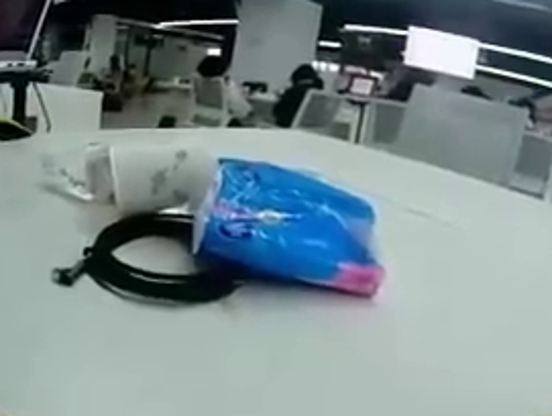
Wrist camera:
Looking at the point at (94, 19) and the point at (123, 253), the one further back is the point at (94, 19).
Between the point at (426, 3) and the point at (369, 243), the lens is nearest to the point at (369, 243).
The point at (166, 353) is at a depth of 0.22 meters.
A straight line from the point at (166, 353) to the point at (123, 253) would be 0.13 meters long.
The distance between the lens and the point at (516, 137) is 1.35 meters.
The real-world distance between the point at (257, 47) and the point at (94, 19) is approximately 2.22 meters.
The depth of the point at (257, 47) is 5.27 meters.
